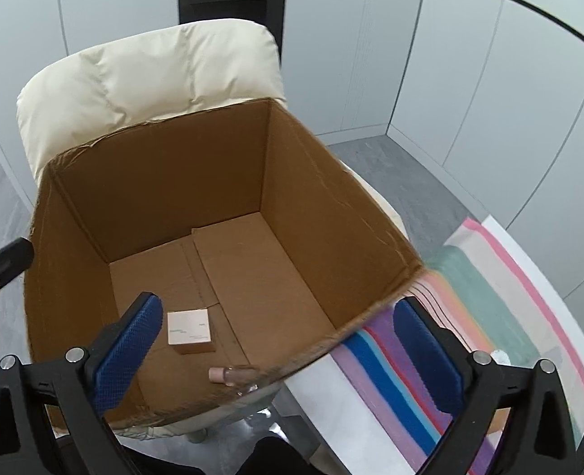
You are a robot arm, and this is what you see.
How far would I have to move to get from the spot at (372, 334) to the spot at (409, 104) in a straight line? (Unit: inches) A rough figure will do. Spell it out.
Fifty-four inches
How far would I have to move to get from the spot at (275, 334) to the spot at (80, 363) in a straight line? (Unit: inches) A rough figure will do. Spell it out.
Thirteen inches
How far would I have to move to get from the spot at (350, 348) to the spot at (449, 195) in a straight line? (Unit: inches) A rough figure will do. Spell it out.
Forty-eight inches
